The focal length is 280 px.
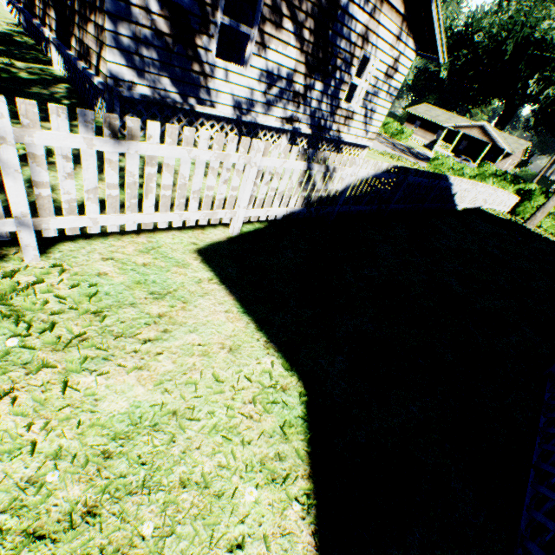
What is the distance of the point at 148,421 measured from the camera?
2025mm

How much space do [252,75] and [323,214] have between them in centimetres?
428

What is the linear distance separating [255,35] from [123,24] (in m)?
2.88

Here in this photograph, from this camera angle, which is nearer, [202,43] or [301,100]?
[202,43]

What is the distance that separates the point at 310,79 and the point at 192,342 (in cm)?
859

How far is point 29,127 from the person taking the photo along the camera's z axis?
2.21 metres

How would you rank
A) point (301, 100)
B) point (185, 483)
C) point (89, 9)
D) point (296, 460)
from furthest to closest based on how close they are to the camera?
point (301, 100) > point (89, 9) > point (296, 460) > point (185, 483)

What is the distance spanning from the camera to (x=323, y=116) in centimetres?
935

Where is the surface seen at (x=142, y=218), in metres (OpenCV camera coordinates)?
(-1.59, -0.69, 3.28)

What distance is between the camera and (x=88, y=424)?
1.87 m

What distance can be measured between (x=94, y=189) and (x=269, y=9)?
21.2 feet

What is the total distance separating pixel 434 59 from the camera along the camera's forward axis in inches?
421

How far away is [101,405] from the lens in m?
2.02

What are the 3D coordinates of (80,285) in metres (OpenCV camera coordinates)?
(-1.95, 0.08, 2.75)

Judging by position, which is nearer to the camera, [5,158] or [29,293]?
[5,158]

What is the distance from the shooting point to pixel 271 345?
9.52 ft

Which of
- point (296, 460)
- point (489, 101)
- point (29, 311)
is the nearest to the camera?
point (296, 460)

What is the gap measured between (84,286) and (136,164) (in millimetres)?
1352

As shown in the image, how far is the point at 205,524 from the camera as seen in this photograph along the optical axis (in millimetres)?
1689

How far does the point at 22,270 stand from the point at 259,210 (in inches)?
117

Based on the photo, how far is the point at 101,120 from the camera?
6371 mm

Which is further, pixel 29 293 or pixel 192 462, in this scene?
pixel 29 293

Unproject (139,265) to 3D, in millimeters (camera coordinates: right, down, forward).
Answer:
(-1599, -135, 3207)
